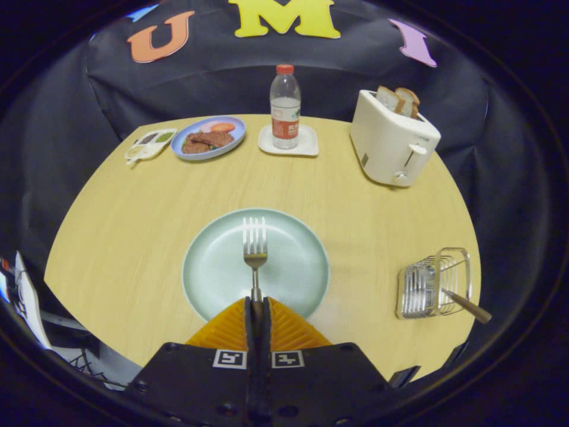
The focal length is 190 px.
camera range to the spot at pixel (316, 271) = 252 millimetres
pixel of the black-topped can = No black-topped can in view
the small sauce dish distance from viewpoint = 437 millimetres
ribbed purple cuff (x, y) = Not in the image
can see the pale green plate = Yes
can see the wooden table = Yes
white toaster in frame = Yes
